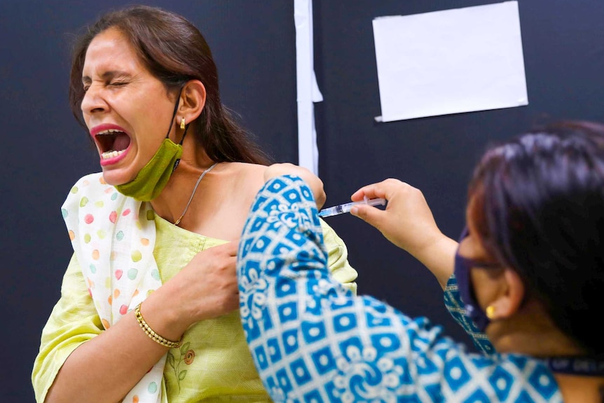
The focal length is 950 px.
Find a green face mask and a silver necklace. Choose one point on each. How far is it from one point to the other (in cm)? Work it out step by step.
Green face mask: pixel (155, 169), depth ≈ 128.3 cm
Silver necklace: pixel (193, 192), depth ≈ 132.7 cm
Gap in the image plane ≈ 5.6 cm
Depth gap = 132.7 − 128.3 = 4.4 cm
Straight-line distance = √(gap in the image plane² + depth gap²) = √(5.6² + 4.4²) = 7.1 cm
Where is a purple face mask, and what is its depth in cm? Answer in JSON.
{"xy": [467, 286], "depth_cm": 91.8}
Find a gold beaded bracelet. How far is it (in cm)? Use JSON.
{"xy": [153, 333], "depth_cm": 115.7}
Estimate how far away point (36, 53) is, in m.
1.700
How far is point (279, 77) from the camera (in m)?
1.639
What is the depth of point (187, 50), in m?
1.308
